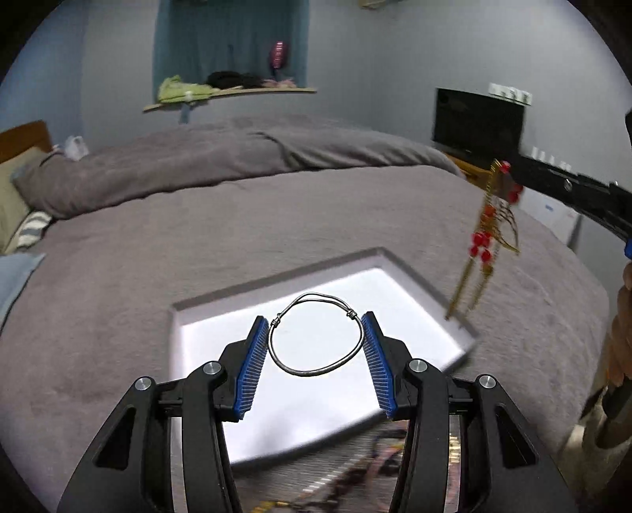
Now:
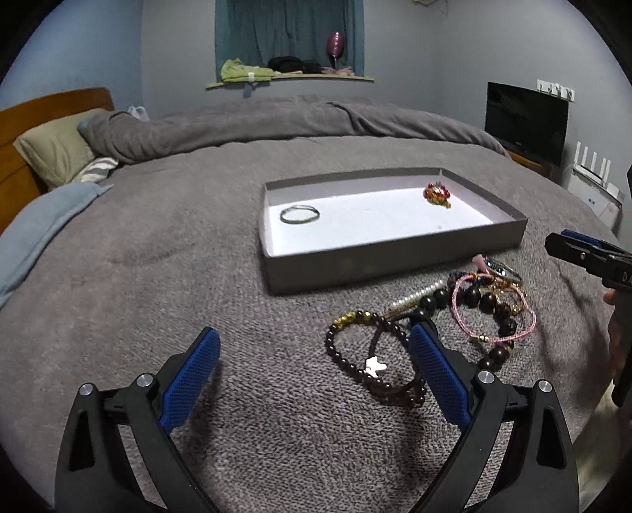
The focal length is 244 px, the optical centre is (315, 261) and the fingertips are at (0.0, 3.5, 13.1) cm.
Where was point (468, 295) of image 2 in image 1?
[386, 469]
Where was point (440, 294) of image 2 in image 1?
[355, 475]
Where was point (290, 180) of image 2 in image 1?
[202, 296]
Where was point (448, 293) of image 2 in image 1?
[364, 471]
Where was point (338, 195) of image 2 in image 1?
[258, 303]
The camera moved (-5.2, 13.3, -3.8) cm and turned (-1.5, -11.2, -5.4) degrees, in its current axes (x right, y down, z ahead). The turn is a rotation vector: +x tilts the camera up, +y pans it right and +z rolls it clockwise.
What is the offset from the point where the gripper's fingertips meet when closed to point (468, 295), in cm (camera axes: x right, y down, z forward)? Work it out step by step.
Match in image 1: (386, 469)
Lens distortion: too large to triangulate
Depth ≈ 15.8 cm
Right of the camera ≈ 11.6 cm
Down from the camera ≈ 2.6 cm
Offset = (right, down, depth) - fingertips = (11.6, 2.6, 15.8) - (0.0, 3.5, 13.1) = (11.6, -0.9, 2.7) cm
Between the fingers? no
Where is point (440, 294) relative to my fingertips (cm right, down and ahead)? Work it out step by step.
Match in image 1: (355, 475)
Lens distortion: too large to triangulate
Depth ≈ 15.9 cm
Right of the camera ≈ 9.0 cm
Down from the camera ≈ 2.5 cm
Offset = (right, down, depth) - fingertips = (9.0, 2.5, 15.9) - (0.0, 3.5, 13.1) = (9.0, -1.0, 2.8) cm
Between the fingers? no
